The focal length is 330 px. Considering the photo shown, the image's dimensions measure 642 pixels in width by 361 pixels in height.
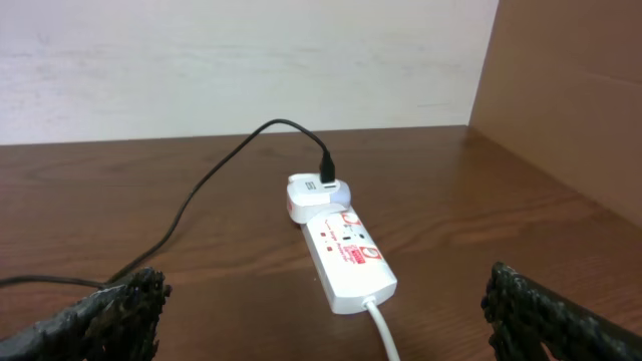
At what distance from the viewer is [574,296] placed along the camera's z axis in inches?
12.29

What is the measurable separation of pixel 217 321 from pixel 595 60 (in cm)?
59.7

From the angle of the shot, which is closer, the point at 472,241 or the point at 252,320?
the point at 252,320

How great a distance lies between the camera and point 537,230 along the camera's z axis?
1.306 feet

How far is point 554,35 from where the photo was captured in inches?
20.31

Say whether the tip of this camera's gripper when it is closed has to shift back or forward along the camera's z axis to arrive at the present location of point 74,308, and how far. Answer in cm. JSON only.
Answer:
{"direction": "back", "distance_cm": 2.4}

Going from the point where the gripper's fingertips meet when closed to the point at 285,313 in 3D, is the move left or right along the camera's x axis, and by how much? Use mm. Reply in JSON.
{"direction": "left", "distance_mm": 28}

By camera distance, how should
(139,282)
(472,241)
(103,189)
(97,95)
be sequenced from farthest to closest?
(97,95) > (103,189) > (472,241) > (139,282)

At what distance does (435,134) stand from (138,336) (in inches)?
25.72

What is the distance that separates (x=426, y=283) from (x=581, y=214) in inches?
10.92

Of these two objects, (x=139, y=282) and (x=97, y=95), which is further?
(x=97, y=95)

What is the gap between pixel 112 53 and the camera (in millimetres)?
485

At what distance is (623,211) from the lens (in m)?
0.454

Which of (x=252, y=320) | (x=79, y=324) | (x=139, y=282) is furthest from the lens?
(x=252, y=320)

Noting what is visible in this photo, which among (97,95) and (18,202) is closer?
(18,202)

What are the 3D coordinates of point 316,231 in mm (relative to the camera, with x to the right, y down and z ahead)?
(-1, 53, 330)

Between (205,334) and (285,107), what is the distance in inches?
16.80

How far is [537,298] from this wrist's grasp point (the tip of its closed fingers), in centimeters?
5.5

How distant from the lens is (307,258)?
0.337 m

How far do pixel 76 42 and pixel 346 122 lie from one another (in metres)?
0.453

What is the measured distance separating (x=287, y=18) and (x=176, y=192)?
32.5 cm

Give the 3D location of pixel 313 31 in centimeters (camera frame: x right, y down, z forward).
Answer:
(-0.7, -24.9, 54.7)

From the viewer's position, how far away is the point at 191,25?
0.496 metres

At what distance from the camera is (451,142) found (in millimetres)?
626

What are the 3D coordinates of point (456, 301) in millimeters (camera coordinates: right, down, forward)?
(129, 113, 300)

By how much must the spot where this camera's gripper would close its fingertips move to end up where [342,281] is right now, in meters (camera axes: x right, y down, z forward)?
(0.021, 0.052, 0.182)

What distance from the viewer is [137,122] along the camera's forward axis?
543 mm
